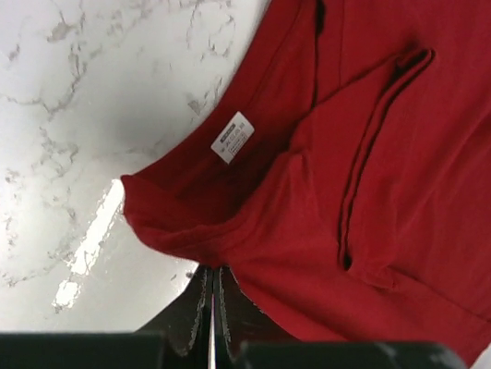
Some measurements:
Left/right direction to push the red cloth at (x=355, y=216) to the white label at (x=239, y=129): left.
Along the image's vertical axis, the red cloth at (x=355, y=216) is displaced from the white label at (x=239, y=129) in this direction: down.
